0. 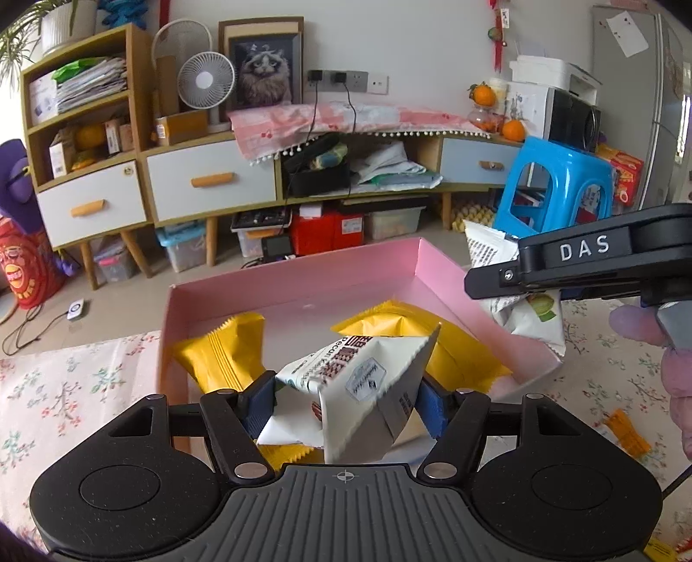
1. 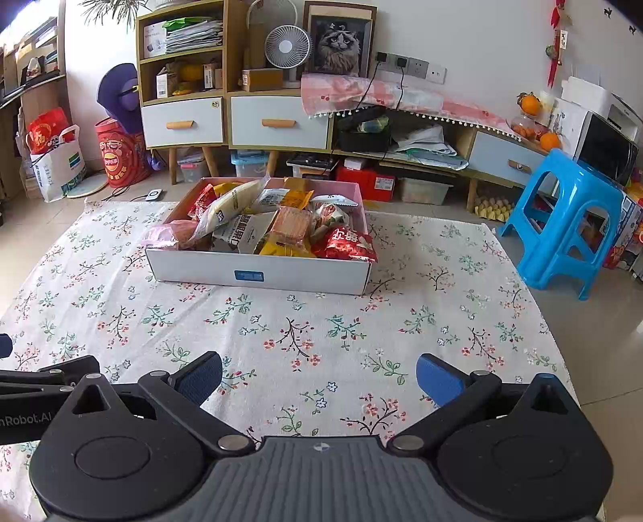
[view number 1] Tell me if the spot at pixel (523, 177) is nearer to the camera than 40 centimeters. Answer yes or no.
no
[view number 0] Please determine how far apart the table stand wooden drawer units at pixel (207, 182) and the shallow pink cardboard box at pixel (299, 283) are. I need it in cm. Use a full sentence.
In the real scene, the table stand wooden drawer units at pixel (207, 182) and the shallow pink cardboard box at pixel (299, 283) are separated by 66.7 centimeters, point to point.
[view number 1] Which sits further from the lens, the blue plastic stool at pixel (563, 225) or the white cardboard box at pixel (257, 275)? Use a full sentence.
Of the pair the white cardboard box at pixel (257, 275) and the blue plastic stool at pixel (563, 225), the one farther out is the blue plastic stool.
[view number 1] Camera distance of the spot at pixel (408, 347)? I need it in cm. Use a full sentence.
From the lens, the spot at pixel (408, 347) is about 28.4 centimeters away.
